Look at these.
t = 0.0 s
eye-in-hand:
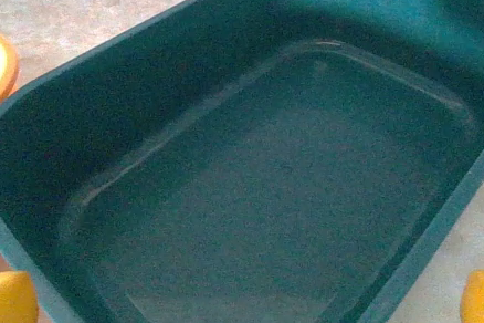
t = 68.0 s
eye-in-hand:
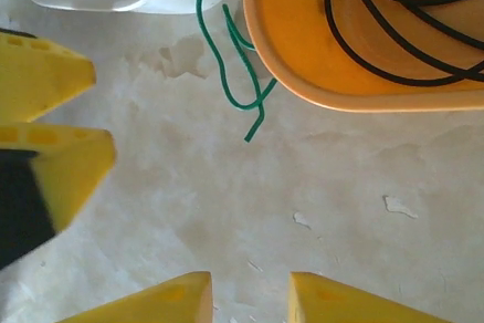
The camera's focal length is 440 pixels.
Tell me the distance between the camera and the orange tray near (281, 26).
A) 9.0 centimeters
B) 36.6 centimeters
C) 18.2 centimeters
C
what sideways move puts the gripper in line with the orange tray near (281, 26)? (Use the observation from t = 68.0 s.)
right 1.4 centimeters
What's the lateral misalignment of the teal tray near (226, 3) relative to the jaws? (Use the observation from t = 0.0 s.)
left 1.2 centimeters
